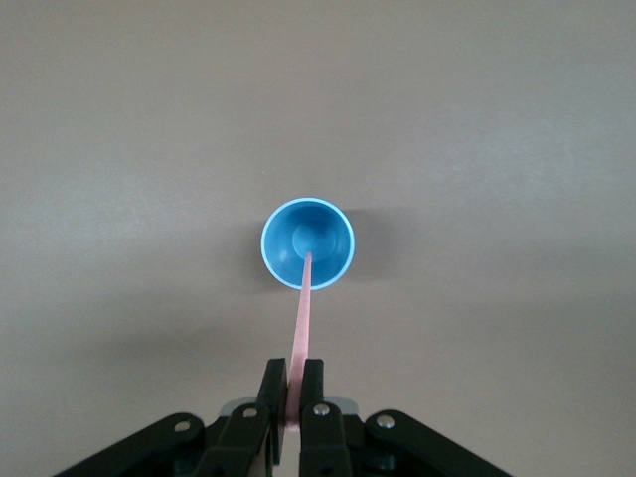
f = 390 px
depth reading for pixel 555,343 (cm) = 42
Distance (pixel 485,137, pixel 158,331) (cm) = 43
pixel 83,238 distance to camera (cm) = 44
